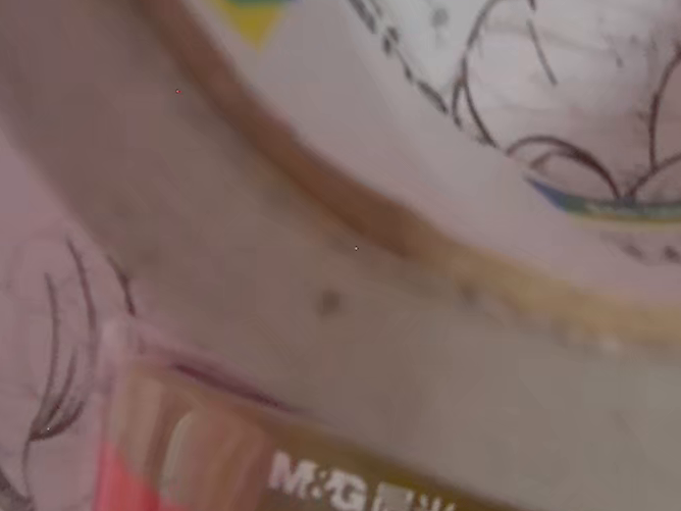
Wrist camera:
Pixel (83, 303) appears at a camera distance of eleven centimetres.
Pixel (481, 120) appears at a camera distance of eight centimetres.
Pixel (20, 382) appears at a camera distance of twelve centimetres.
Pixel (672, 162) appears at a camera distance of seven centimetres.
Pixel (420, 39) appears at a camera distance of eight centimetres.
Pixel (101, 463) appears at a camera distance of eleven centimetres.
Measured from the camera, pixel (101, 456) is eleven centimetres away.
